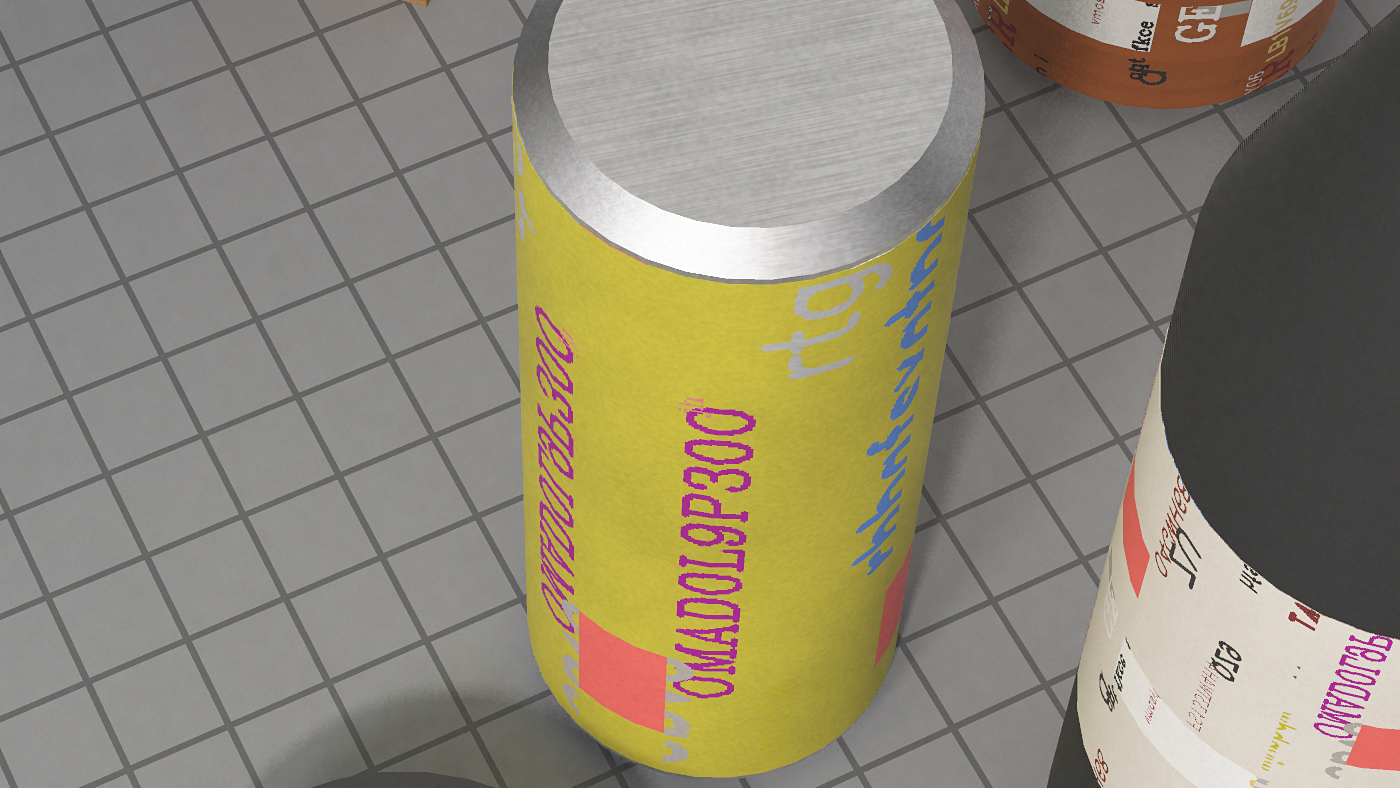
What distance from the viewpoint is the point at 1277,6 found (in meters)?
0.523

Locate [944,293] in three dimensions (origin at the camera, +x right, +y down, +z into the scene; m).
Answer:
(0.028, -0.012, 0.400)

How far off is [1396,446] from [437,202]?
222 millimetres

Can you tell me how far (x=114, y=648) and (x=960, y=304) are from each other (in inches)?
5.42

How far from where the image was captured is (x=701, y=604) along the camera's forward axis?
435mm

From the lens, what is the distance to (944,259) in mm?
391

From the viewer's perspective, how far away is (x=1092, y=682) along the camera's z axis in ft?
1.425

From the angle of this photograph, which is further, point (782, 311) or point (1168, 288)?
point (1168, 288)

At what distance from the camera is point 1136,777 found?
427 millimetres

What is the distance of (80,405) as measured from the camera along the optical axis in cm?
51.3

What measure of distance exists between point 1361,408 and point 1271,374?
1.1 centimetres

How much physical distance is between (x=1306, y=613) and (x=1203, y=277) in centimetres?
3.9

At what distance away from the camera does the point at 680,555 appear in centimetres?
42.5

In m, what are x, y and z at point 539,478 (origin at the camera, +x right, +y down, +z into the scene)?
(-0.020, 0.011, 0.438)

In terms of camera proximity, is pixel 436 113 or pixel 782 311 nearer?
pixel 782 311

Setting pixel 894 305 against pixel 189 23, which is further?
pixel 189 23

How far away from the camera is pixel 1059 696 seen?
49.2cm
